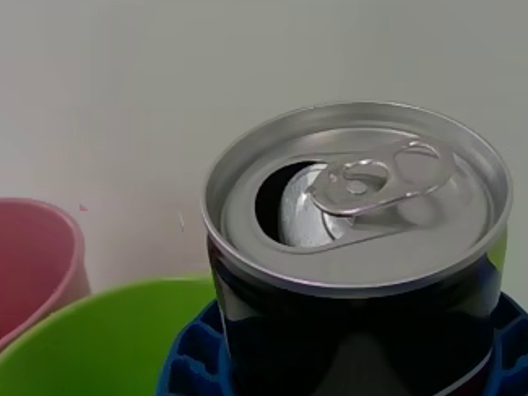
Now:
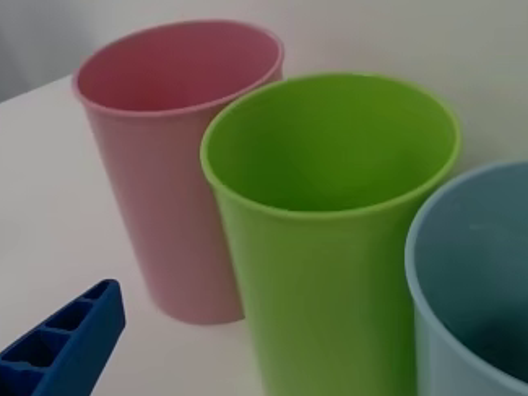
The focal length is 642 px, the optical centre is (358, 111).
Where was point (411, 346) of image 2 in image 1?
out of view
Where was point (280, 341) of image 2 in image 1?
out of view
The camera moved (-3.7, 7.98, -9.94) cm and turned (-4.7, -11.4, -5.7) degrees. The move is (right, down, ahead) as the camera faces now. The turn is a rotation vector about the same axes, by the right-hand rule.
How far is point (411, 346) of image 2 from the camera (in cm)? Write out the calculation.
In image 1: out of view, so can't triangulate
Estimated depth ≈ 42.3 cm
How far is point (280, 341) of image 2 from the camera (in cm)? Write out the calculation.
In image 1: out of view, so can't triangulate
Estimated depth ≈ 41.5 cm
